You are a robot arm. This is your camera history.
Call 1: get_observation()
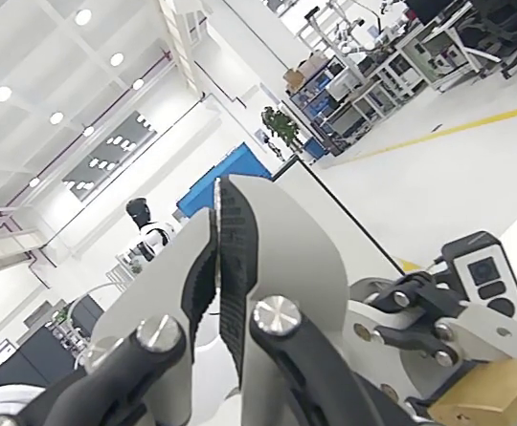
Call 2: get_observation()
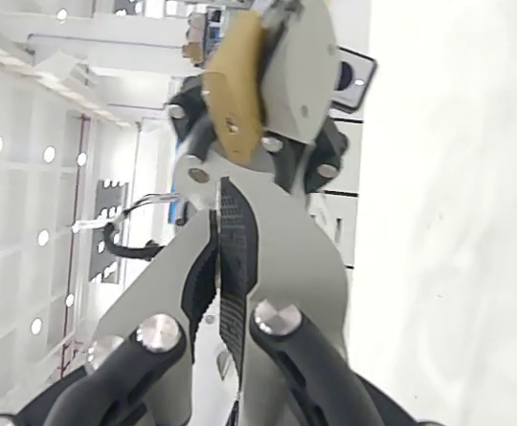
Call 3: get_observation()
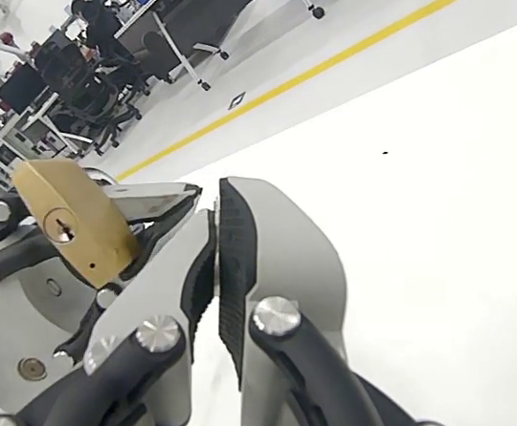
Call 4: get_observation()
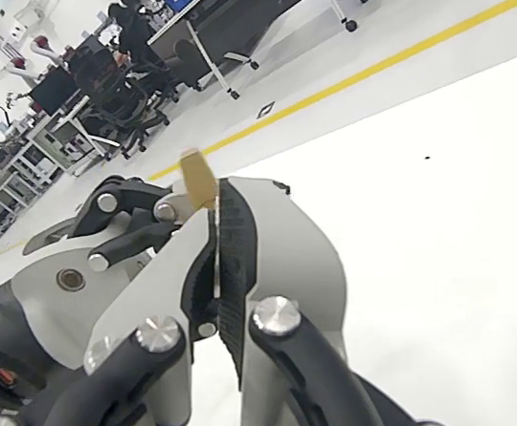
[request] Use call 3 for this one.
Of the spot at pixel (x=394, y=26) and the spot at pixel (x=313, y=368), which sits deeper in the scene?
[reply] The spot at pixel (x=394, y=26) sits farther back.
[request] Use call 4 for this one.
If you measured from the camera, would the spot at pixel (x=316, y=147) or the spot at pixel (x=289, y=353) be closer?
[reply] I'd say the spot at pixel (x=289, y=353).
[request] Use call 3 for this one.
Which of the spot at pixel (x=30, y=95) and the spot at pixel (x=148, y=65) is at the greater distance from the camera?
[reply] The more distant is the spot at pixel (x=30, y=95).
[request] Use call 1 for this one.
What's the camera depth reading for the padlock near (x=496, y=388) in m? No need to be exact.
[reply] 0.2 meters from the camera.
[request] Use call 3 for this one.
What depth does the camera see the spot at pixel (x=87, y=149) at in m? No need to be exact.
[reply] 5.2 meters from the camera.
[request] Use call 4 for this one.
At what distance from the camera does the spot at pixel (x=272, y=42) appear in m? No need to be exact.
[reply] 3.9 meters from the camera.
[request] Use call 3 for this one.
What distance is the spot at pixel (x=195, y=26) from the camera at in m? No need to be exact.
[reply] 3.3 meters, roughly.
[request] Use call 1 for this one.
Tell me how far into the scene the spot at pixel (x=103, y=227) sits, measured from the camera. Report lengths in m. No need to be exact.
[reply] Its depth is about 6.4 meters.
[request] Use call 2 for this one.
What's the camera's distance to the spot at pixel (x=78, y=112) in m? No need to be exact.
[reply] 6.5 meters.
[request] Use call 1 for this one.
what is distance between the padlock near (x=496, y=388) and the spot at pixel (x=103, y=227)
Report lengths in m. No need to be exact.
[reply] roughly 6.6 meters
